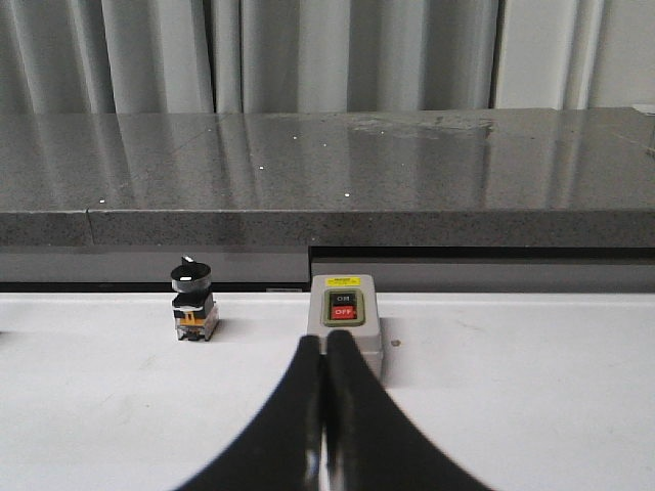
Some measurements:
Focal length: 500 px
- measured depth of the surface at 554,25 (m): 1.011
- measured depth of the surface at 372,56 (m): 1.121
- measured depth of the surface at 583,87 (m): 1.038
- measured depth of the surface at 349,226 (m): 0.501
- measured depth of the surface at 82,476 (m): 0.328
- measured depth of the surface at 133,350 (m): 0.451
